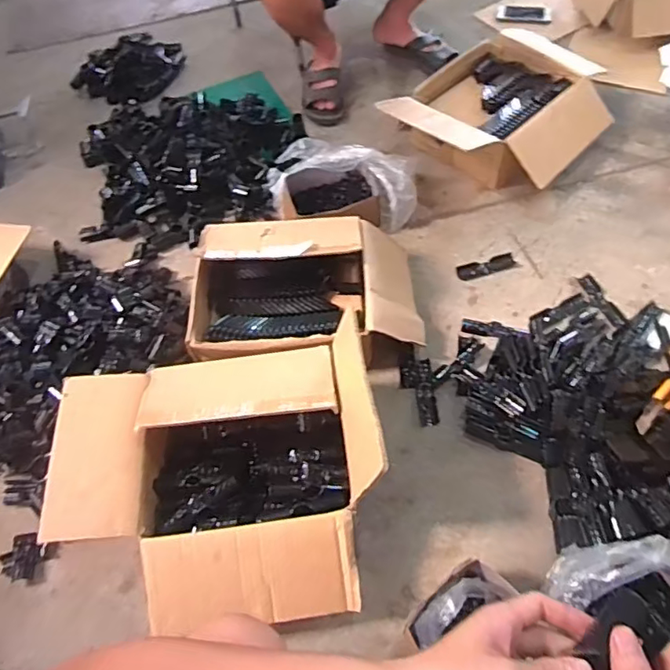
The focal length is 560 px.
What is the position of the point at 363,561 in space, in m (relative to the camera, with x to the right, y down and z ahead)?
(0.046, 0.365, 0.899)

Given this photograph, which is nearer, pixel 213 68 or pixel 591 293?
pixel 591 293

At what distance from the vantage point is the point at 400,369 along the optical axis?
105.9 centimetres

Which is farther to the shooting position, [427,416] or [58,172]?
[58,172]

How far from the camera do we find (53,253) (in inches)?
48.92

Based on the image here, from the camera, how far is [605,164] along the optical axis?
1.339 metres

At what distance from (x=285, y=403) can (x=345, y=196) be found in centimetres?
60.0

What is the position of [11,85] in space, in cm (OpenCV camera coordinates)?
(-99.4, -76.5, 171.3)

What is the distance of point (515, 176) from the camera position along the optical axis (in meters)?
1.275

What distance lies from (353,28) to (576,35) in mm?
653

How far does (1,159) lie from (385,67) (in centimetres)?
105.0

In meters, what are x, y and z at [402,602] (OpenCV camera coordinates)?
(0.102, 0.407, 0.848)

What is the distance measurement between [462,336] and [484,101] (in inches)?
24.50

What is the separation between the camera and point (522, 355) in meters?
1.006

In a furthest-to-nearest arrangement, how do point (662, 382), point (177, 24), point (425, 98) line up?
point (177, 24) → point (425, 98) → point (662, 382)

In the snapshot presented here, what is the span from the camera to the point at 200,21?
178.3cm

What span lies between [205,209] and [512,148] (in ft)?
2.271

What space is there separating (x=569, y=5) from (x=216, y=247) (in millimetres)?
1363

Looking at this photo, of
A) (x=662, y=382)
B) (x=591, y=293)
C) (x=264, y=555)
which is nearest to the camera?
(x=264, y=555)

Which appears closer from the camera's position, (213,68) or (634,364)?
(634,364)

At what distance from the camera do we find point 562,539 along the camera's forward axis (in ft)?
2.827

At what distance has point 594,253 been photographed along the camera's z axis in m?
1.208

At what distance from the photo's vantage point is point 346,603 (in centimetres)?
78.1
